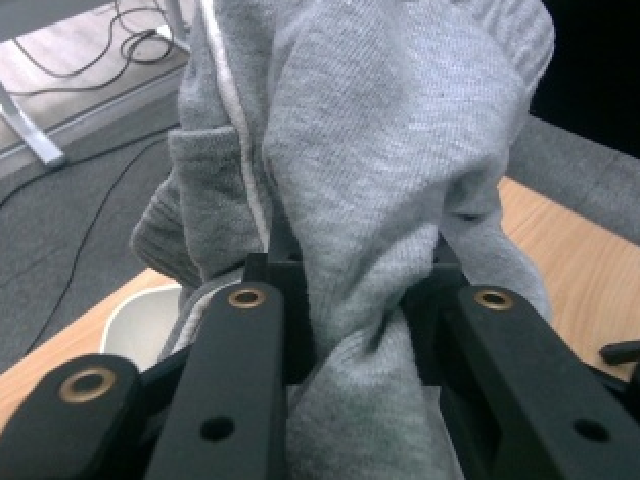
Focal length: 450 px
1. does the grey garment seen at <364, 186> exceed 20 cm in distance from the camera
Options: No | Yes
No
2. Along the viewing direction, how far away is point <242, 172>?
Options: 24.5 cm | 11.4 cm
11.4 cm
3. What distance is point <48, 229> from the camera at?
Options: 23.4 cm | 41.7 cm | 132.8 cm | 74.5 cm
132.8 cm
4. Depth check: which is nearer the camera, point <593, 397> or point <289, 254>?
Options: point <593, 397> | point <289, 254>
point <593, 397>
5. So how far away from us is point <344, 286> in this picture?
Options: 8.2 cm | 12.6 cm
8.2 cm
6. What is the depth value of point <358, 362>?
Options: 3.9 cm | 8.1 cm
8.1 cm
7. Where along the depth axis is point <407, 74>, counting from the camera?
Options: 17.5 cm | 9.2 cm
9.2 cm
